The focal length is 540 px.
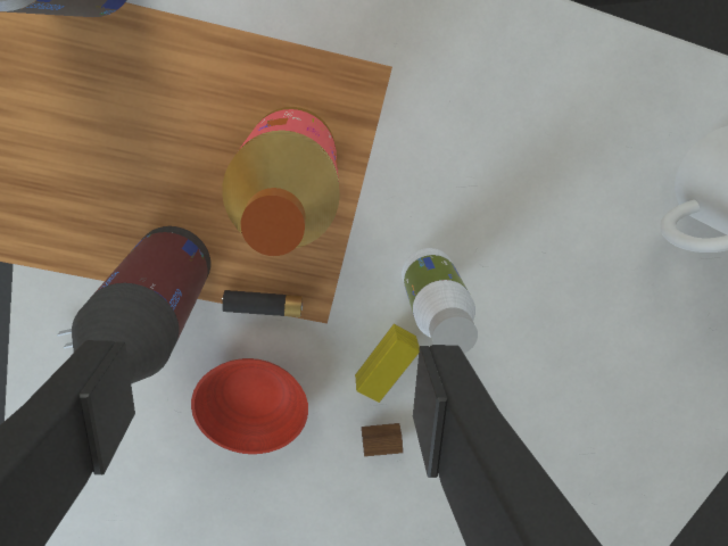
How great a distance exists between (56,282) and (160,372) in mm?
119

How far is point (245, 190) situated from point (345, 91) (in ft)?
0.518

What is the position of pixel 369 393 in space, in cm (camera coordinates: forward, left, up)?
(46.8, -0.4, -10.5)

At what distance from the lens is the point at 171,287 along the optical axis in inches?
13.59

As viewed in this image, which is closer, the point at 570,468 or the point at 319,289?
the point at 319,289

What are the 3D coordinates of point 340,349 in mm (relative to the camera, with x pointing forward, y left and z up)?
(480, 21, -69)

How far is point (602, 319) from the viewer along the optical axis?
48.4 centimetres

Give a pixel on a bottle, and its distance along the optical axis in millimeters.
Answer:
(283, 182), 262 millimeters

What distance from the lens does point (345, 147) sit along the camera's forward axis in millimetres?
406

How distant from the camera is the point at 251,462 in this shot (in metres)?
0.527

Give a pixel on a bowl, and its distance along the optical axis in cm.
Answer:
(249, 406), 49.4 cm

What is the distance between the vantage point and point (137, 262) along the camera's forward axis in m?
0.354

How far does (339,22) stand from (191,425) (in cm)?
37.8

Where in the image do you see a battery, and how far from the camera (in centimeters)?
[262,303], 43.6 centimeters

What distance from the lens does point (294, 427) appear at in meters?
0.485

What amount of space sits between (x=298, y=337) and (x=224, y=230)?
116 millimetres

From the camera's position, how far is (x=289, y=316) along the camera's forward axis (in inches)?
18.21

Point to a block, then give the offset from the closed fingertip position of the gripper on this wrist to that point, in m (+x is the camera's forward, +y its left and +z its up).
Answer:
(387, 363), offset (0.333, -0.040, -0.052)

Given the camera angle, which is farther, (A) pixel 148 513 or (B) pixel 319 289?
(A) pixel 148 513

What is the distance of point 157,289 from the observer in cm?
33.1
